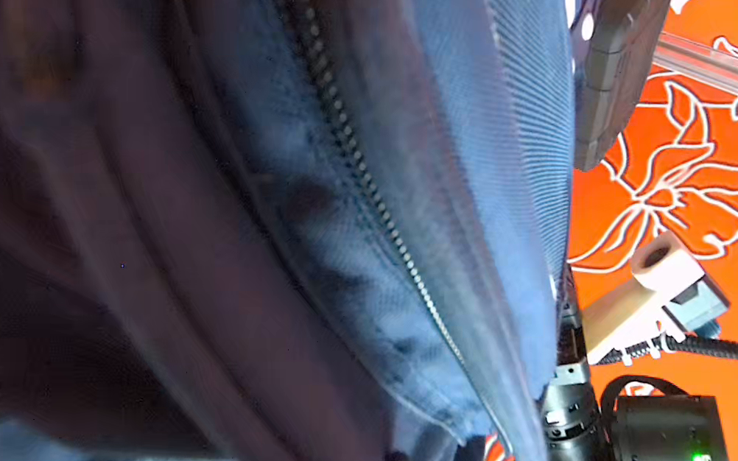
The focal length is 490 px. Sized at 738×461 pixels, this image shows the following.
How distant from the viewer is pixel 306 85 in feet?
0.203

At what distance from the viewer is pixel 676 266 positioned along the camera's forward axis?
29.2 cm

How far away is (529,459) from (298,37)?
113 millimetres

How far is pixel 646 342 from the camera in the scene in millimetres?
309

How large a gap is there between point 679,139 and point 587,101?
10.94 inches

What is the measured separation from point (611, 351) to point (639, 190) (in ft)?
1.622

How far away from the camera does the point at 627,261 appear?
0.740 meters

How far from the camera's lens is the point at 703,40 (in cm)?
71.7

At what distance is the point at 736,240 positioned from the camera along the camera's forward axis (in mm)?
689

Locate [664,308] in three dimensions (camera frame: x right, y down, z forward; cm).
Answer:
(17.7, 4.3, 30.0)

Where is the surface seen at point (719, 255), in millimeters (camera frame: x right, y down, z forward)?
(487, 30, 694)

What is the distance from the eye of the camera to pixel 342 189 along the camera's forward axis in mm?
69

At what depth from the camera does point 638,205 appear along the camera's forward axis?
0.749 meters

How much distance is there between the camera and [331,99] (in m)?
0.062

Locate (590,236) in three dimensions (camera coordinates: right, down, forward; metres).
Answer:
(0.342, 0.007, 0.769)
